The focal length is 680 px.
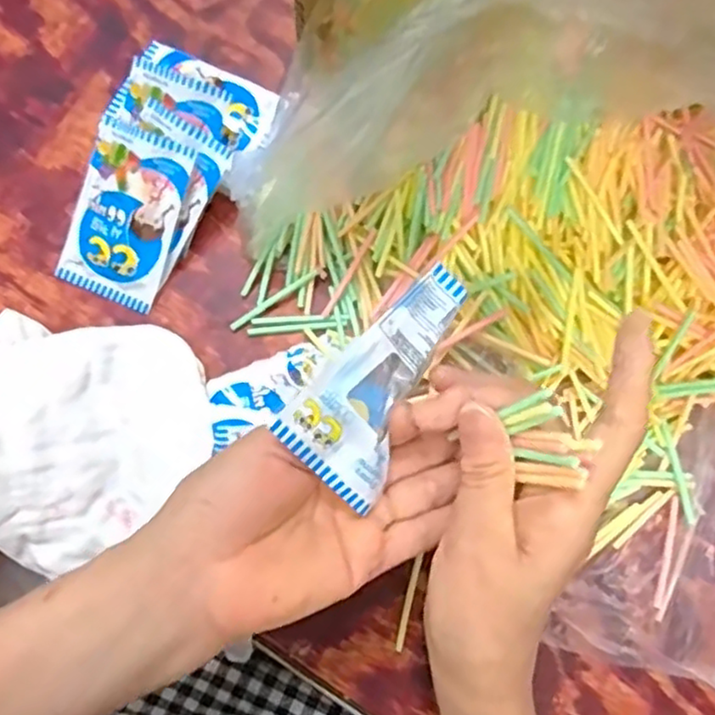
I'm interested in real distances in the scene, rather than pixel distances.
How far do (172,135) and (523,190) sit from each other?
0.21 m

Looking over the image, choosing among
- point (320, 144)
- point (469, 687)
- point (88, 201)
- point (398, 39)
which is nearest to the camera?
point (469, 687)

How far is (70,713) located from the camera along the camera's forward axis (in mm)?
269

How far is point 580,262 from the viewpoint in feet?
1.30

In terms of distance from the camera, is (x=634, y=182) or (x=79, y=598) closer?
(x=79, y=598)

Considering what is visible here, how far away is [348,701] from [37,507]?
20.2 cm

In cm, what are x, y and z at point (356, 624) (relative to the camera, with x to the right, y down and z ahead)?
(-0.1, 14.9, 38.3)

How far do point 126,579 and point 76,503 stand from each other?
135 mm

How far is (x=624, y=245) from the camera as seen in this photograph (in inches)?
15.22

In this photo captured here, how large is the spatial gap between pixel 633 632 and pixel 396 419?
198mm

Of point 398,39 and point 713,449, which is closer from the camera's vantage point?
point 398,39

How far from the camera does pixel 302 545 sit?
0.28 m

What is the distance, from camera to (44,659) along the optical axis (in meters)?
0.27

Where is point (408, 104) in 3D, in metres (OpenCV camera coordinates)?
(0.026, -0.128, 0.345)

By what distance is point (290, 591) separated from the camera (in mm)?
269

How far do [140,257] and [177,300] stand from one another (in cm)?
3.3

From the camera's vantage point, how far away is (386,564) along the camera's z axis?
29.2cm

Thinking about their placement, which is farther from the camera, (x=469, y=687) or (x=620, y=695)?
(x=620, y=695)

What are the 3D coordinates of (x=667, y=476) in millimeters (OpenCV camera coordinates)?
(175, 67, 387)

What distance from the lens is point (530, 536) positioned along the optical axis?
0.26 m

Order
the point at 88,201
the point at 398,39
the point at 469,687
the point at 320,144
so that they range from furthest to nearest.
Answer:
1. the point at 88,201
2. the point at 320,144
3. the point at 398,39
4. the point at 469,687

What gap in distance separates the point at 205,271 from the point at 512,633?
0.28 m

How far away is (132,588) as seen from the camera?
10.45 inches
